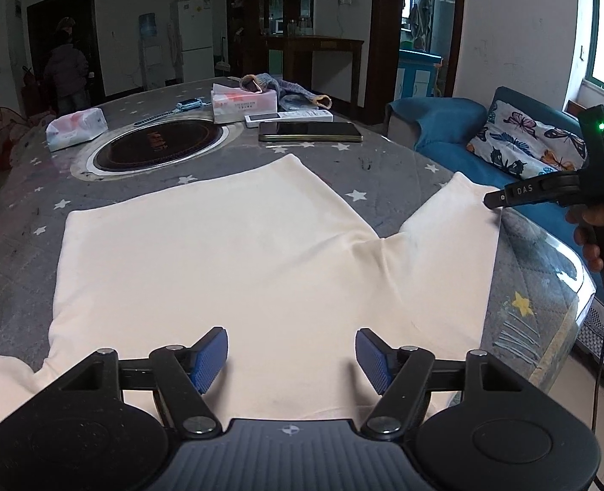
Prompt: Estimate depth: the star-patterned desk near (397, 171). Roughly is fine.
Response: The depth is 16 inches.

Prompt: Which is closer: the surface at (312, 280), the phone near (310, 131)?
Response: The closer one is the surface at (312, 280).

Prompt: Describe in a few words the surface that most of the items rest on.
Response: A dark gray table with stars

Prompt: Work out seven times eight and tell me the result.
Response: Seven times eight is fifty-six.

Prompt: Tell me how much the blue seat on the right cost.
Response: I can't tell its price from a photo.

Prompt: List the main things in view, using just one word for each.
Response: Cloth, phone, sofa, pillow, gripper

